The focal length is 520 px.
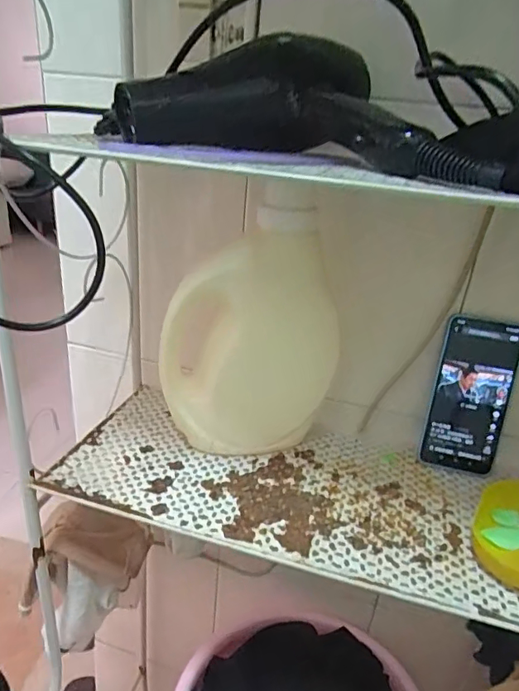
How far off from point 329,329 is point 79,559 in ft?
1.266

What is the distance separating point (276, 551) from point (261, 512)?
51 millimetres

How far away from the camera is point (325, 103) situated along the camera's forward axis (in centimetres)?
51.8

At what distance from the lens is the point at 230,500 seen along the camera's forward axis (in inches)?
19.98

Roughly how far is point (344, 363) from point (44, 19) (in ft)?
1.689

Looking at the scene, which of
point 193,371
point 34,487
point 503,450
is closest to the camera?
point 34,487

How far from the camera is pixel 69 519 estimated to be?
1.993 ft

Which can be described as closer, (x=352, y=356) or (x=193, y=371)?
(x=193, y=371)

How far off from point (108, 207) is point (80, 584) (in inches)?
17.73

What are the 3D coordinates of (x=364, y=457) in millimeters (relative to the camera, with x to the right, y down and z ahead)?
(124, 133, 608)

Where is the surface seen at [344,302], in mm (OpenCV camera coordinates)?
(100, -50, 623)

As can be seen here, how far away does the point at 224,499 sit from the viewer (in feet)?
1.668

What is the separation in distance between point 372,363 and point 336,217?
192mm

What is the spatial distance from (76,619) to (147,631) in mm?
353

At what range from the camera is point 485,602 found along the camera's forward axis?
0.422 meters

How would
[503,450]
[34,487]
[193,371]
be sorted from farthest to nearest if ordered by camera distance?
[503,450]
[193,371]
[34,487]

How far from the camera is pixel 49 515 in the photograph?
23.91 inches

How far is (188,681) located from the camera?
2.197ft

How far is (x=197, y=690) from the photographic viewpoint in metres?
0.662

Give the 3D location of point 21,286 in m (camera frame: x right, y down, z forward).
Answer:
(-0.269, -0.066, 0.587)

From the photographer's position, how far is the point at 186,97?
1.504 ft

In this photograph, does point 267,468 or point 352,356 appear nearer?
point 267,468

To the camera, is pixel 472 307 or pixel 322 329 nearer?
pixel 322 329
